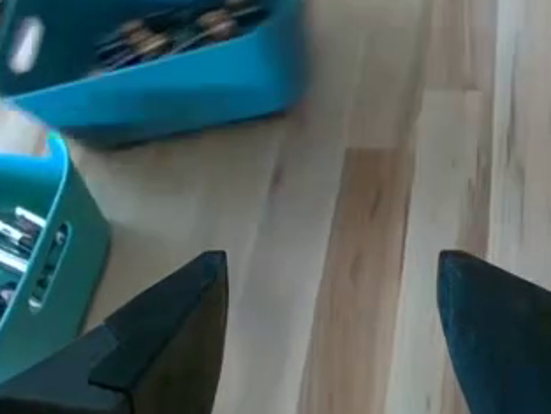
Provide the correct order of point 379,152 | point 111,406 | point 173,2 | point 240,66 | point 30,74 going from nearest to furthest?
point 111,406
point 240,66
point 379,152
point 30,74
point 173,2

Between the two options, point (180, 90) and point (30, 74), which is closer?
point (180, 90)

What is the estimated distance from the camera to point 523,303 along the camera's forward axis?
82 millimetres

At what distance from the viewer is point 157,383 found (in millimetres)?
67

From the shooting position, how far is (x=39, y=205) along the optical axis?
37.9 cm

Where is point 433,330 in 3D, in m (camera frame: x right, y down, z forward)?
(0.082, 0.063, 0.294)

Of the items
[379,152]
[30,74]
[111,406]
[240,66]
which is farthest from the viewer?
[30,74]

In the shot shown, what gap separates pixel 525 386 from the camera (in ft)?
0.249

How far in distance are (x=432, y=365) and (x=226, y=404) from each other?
10.7 centimetres

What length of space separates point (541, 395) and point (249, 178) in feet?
0.985

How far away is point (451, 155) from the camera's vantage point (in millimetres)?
340

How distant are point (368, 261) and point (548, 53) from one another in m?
0.183

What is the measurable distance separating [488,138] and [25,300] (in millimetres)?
269

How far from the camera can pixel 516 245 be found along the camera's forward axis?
0.305 m

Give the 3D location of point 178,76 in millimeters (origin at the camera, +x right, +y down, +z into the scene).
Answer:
(-55, -74, 324)

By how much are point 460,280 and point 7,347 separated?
0.240m

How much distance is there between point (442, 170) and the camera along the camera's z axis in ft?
1.105

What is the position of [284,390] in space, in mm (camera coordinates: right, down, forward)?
(5, 94, 297)

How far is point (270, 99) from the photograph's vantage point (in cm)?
35.3

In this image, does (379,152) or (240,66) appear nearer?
(240,66)

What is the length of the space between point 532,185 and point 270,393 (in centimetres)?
18.4

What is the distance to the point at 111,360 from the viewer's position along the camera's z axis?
0.216ft
